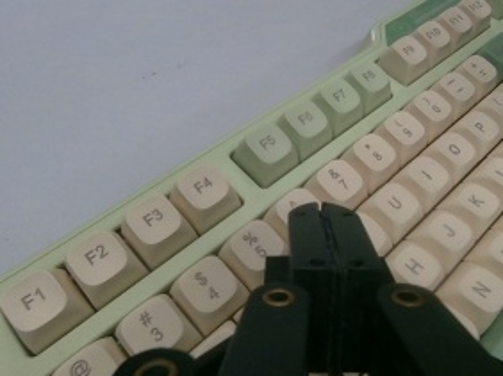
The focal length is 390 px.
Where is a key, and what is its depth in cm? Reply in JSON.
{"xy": [45, 307], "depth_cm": 10.4}
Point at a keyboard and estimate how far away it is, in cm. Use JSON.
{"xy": [452, 138], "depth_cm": 15.3}
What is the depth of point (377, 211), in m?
0.132
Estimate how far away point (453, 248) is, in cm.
12.7
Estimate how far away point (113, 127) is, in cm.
19.2
